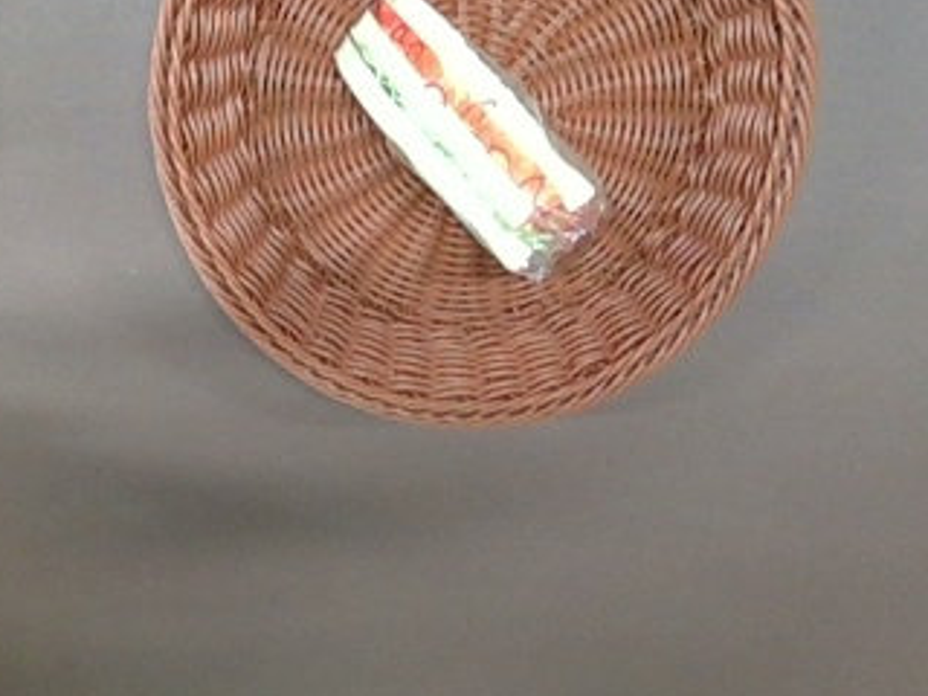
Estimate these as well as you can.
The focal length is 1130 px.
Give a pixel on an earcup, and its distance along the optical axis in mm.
I can't find the earcup in this picture.
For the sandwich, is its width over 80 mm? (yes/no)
No
